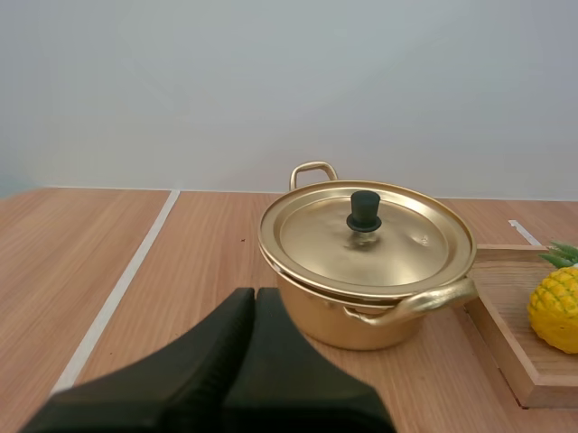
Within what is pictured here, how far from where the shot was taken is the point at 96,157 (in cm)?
47.2

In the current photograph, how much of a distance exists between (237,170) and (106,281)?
220mm

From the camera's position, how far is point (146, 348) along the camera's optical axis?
27.2cm

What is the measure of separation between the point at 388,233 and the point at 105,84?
37.8 centimetres

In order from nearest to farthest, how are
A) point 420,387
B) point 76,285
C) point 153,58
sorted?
point 420,387 < point 76,285 < point 153,58

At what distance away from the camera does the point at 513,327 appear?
0.951 ft

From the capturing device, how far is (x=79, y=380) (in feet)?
0.809

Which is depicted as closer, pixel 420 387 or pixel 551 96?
pixel 420 387

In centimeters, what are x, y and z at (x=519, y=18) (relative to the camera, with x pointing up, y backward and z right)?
(22.0, -38.9, 25.1)

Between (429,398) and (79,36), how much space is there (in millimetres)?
497

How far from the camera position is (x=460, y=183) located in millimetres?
497

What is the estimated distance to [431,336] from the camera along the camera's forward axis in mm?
290

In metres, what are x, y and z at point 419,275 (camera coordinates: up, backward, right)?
(-0.043, -0.243, 0.086)

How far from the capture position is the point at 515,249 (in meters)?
0.361

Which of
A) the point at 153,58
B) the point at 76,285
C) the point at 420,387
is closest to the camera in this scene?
the point at 420,387

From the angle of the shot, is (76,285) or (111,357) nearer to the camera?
(111,357)

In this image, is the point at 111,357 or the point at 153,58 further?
the point at 153,58

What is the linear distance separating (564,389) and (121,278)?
14.50 inches

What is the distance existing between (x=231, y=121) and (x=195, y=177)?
0.098 m

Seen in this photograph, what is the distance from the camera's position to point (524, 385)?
23.8cm

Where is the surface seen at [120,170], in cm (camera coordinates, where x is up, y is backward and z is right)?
(6.1, -48.2, -24.2)

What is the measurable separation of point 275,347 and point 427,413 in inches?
8.33

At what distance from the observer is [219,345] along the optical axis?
0.252 feet
